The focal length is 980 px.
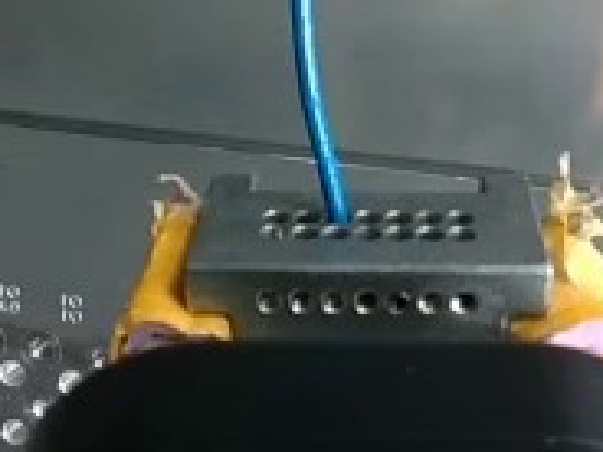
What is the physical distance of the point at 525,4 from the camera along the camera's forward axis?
0.228 meters

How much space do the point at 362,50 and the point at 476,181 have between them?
44 mm

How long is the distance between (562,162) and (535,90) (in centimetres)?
1.9

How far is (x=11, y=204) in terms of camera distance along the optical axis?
0.948 feet

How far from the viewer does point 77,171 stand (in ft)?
0.915

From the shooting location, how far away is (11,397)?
0.311 meters

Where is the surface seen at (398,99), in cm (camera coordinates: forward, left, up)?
(24.5, -2.4, 3.2)

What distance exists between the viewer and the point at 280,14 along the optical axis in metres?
0.247

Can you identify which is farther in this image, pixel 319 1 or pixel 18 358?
pixel 18 358

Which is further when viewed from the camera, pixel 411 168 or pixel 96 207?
pixel 96 207

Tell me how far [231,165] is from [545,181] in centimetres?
8.4

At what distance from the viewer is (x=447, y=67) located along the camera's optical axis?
23.9 cm

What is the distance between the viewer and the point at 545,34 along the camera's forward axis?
0.752 feet

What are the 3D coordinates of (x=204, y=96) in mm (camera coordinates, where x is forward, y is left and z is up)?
(260, 26, 34)

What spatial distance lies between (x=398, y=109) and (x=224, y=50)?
0.048 meters

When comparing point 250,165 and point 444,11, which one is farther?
point 250,165

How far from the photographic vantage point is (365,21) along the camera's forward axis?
0.241 meters

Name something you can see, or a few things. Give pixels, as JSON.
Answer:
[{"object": "connector", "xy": [358, 250]}]
